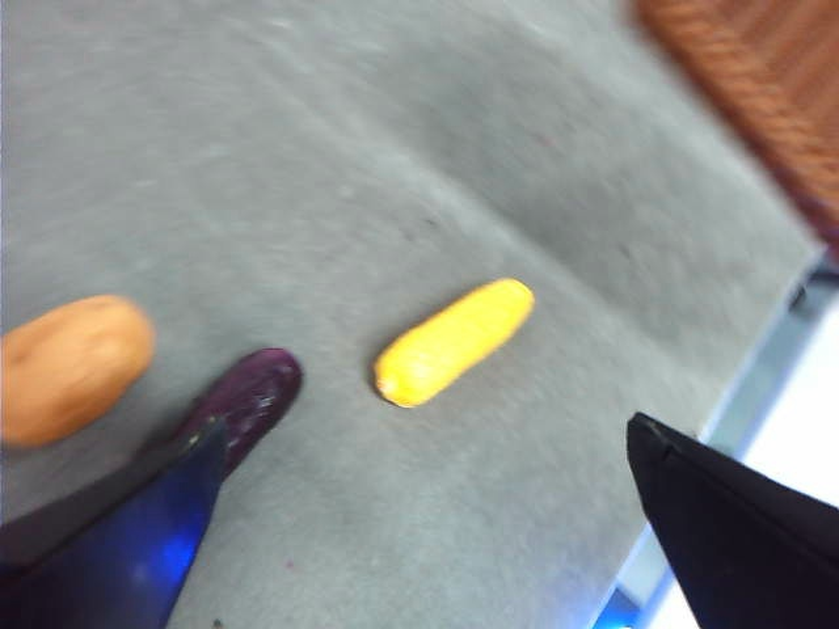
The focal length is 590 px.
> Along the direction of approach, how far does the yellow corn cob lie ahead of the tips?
~0.212 m
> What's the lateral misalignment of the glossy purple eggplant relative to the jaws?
0.095 m to the left
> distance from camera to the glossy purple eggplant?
~0.329 m
